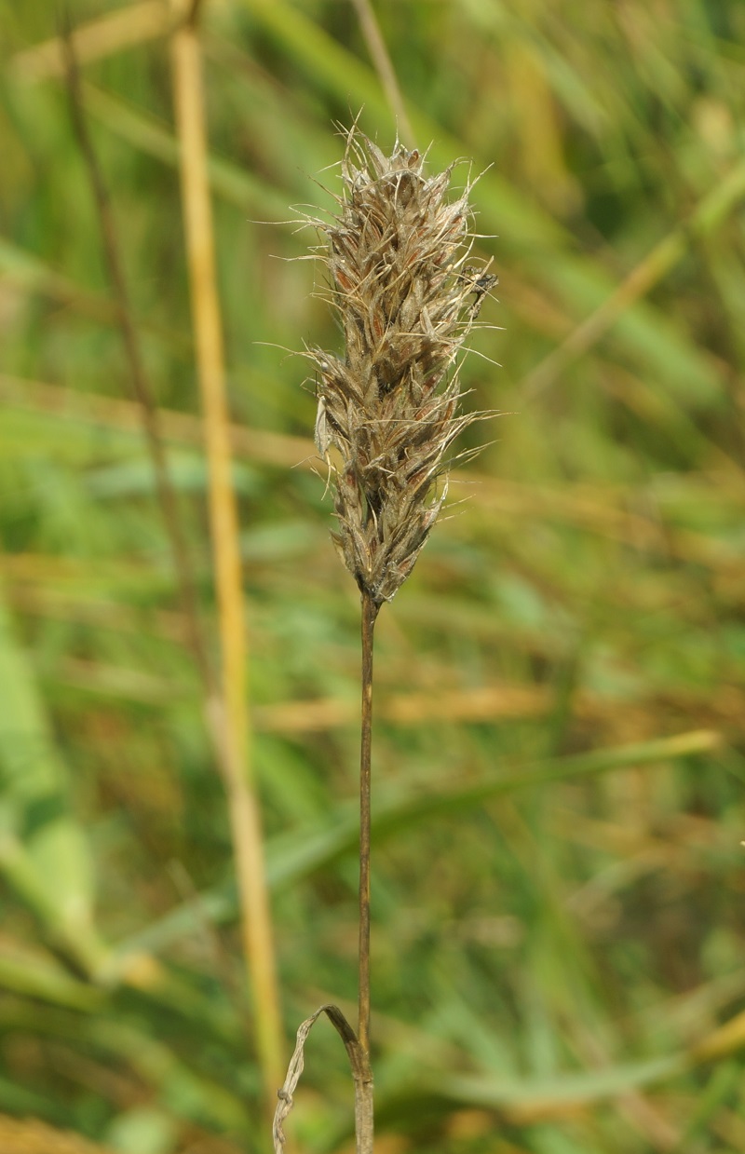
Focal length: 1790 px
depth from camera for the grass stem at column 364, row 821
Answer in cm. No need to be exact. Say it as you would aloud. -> eighteen centimetres
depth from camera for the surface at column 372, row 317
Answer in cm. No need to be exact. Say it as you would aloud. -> eighteen centimetres
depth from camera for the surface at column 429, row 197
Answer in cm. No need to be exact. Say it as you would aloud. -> eighteen centimetres
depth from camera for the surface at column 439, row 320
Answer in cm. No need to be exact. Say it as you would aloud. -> nineteen centimetres
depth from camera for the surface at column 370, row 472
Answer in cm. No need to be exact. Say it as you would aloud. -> nineteen centimetres
